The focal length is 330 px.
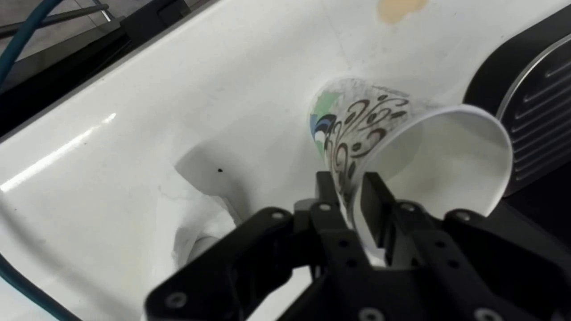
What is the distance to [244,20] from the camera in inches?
8.17

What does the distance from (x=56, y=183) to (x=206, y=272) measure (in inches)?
7.69

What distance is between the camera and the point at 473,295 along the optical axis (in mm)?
75

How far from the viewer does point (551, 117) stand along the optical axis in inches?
10.18

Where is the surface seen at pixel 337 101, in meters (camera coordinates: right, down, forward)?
(0.032, -0.038, 0.205)

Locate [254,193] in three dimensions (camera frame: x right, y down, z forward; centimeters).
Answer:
(-2.8, 2.6, 27.2)

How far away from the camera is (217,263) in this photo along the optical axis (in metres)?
0.095

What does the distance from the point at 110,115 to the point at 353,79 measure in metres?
0.166

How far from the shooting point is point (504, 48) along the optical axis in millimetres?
257

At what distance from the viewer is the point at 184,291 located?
0.084 metres

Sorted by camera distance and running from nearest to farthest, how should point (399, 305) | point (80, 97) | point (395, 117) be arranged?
point (399, 305)
point (395, 117)
point (80, 97)

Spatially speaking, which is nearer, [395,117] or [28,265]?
[395,117]

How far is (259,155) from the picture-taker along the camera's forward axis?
256 mm

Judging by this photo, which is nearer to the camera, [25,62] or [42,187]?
[42,187]

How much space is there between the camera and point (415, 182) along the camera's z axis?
0.221m

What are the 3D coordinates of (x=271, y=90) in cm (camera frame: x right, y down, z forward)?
(-1.2, -5.1, 23.3)

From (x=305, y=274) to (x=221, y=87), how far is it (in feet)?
0.686

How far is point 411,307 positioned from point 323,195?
2.62 inches

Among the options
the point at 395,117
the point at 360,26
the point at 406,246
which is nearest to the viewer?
the point at 406,246

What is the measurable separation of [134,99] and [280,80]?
0.321 feet

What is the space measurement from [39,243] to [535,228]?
39.1 cm

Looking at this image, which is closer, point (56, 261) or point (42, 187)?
point (42, 187)

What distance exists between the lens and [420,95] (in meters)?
0.265
